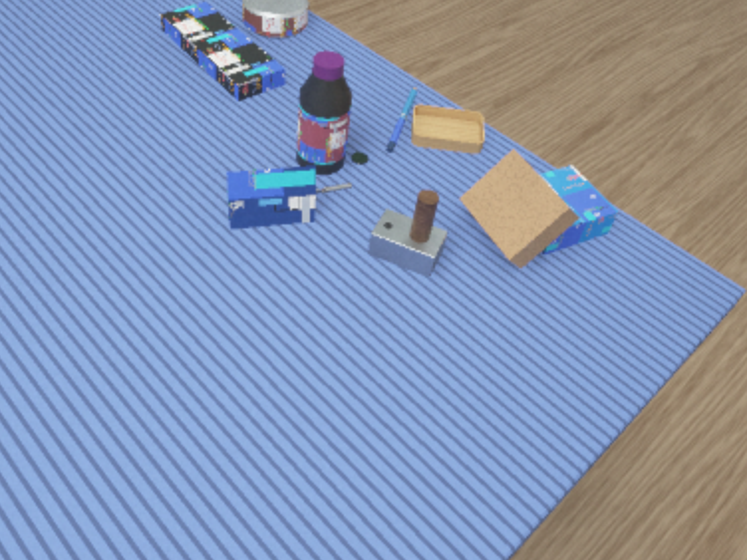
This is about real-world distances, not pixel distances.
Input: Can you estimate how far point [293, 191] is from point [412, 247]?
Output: approx. 125 millimetres
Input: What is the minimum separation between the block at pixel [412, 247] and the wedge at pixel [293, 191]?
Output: approx. 62 millimetres
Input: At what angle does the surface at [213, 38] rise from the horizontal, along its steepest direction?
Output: approx. 0°
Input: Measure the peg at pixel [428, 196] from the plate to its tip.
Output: approx. 49 millimetres
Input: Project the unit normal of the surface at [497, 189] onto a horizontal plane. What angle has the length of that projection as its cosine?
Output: approx. 45°
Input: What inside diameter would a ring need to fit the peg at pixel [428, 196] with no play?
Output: approx. 19 millimetres
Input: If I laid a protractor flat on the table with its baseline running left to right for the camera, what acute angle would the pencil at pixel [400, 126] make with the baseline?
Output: approx. 75°
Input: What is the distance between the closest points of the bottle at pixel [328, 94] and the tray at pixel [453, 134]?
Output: approx. 81 millimetres
